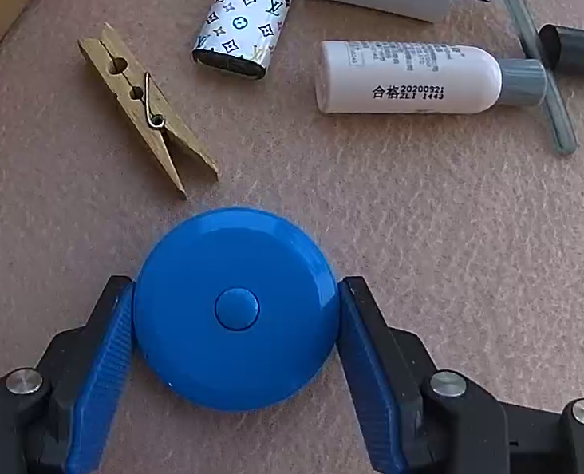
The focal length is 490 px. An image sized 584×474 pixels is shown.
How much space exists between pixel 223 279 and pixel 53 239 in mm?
55

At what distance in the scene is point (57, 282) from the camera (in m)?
0.13

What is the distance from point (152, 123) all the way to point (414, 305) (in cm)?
8.6

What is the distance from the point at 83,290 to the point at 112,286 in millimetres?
21

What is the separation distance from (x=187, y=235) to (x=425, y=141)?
2.98 inches

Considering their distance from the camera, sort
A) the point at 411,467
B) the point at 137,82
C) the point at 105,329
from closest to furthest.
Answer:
1. the point at 411,467
2. the point at 105,329
3. the point at 137,82

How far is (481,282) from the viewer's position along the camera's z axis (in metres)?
0.14

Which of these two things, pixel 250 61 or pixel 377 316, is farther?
pixel 250 61

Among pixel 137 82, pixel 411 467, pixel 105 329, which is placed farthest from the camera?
pixel 137 82

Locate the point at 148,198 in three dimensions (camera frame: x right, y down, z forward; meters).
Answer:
(-0.040, -0.010, 0.133)

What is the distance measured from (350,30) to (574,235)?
9.8 centimetres

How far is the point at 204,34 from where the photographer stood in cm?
13.3

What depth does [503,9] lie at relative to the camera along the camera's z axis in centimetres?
15.3

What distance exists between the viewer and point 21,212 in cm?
12.9

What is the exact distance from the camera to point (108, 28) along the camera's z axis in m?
0.13

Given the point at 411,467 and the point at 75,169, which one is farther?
the point at 75,169

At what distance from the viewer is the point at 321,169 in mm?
138

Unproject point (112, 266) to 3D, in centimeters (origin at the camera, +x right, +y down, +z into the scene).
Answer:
(-4.9, 0.9, 12.9)

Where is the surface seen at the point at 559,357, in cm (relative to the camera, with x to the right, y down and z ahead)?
(8.2, 3.9, 13.3)

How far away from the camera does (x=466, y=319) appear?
0.438 feet

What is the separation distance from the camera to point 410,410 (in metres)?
0.08

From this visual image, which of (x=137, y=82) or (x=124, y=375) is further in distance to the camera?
(x=137, y=82)

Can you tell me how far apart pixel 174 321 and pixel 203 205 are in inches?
1.44
